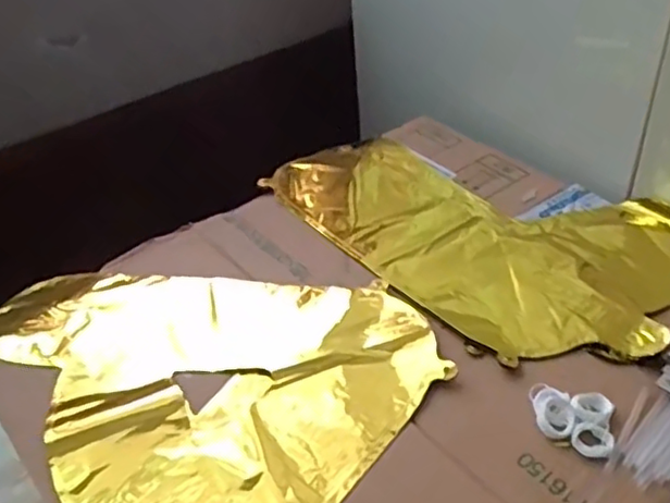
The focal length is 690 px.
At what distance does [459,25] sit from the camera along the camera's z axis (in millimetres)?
1071

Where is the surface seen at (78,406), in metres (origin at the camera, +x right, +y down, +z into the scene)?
(-0.191, 0.115, 0.520)

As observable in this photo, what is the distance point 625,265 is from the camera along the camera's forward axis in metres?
0.599

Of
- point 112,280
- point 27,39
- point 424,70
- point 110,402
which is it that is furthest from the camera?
point 424,70

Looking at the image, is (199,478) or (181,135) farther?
(181,135)

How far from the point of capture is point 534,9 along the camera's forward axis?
1.086 meters

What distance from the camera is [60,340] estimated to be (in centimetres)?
58.8

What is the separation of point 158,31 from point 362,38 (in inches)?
12.92

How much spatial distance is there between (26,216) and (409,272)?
0.612 metres

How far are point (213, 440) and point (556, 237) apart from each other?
1.161 feet

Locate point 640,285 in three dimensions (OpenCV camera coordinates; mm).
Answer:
(257, 29, 576)

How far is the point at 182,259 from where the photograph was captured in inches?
26.11

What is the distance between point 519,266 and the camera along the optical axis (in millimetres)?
601

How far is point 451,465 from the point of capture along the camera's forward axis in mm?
464

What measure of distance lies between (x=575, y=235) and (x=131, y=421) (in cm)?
41.9

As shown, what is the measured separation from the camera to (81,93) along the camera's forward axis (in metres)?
1.059

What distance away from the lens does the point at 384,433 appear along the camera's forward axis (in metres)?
0.480

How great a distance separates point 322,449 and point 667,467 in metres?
0.228

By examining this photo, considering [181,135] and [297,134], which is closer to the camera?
[181,135]

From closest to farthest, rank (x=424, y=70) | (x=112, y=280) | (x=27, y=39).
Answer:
(x=112, y=280)
(x=27, y=39)
(x=424, y=70)

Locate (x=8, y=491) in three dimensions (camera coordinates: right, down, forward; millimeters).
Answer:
(-226, 166, 483)

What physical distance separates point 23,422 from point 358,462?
0.840ft
